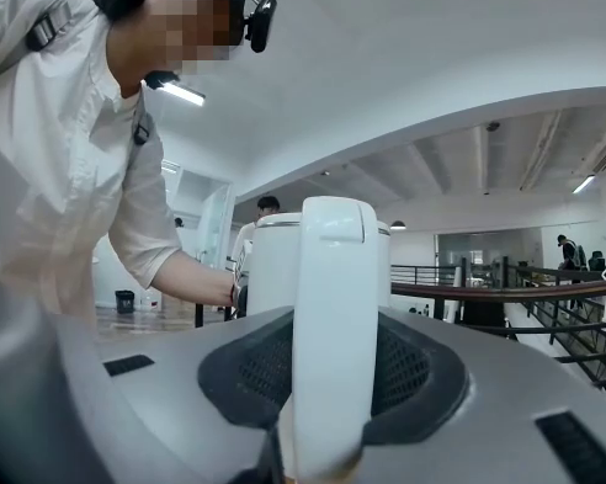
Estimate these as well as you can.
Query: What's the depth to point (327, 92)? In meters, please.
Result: 1.90 m
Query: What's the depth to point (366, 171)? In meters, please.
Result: 4.57 m
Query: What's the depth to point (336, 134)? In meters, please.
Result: 1.70 m
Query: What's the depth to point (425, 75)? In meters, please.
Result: 0.97 m
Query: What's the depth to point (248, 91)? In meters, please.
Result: 2.54 m
